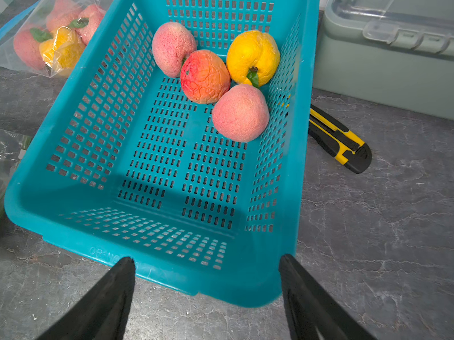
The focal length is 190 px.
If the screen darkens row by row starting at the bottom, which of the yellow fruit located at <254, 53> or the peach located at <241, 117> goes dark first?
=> the peach
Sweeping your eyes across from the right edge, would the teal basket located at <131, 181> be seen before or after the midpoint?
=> after
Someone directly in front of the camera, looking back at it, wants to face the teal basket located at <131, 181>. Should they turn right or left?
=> right
